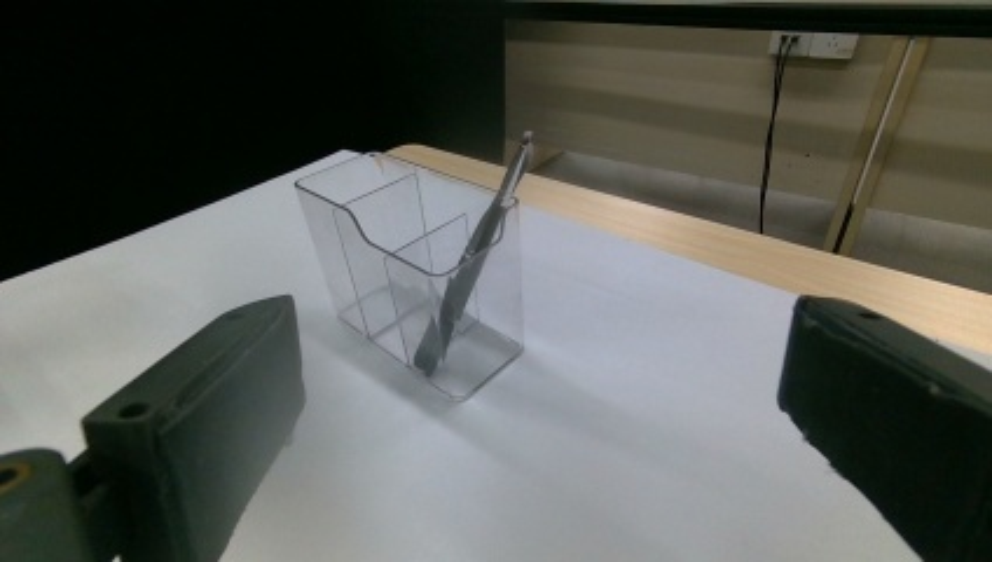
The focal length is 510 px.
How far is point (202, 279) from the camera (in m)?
0.407
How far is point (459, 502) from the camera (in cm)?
23.1
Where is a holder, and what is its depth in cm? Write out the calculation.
Position in the image: (391, 214)
Edges: (394, 161), (472, 394)
Size in pixels = sqrt((472 - 394)**2 + (394 - 161)**2) = 246 px
Actual size ~ 15.0 cm
Depth = focal length * actual size / size in pixels = 510 * 15.0 / 246 = 31.1 cm
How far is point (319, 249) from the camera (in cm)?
31.4
